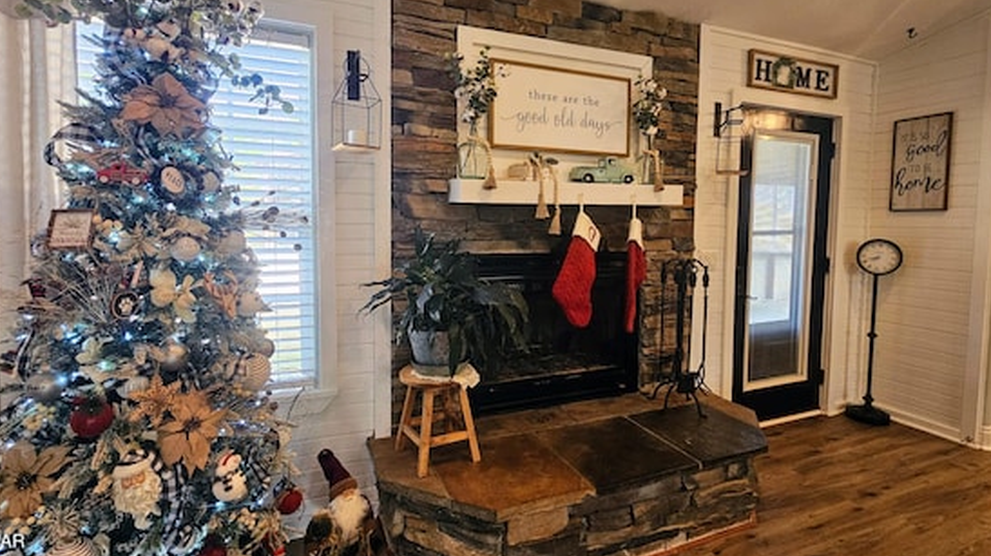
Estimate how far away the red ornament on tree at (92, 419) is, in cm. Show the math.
Edges: (70, 416), (115, 416)
Real span ~ 11.2 cm
Span in the image = 115 - 70 = 45 px
Focal length ~ 500 px
Distance from the camera = focal length * real span / span in the image = 500 * 11.2 / 45 = 124.4 cm
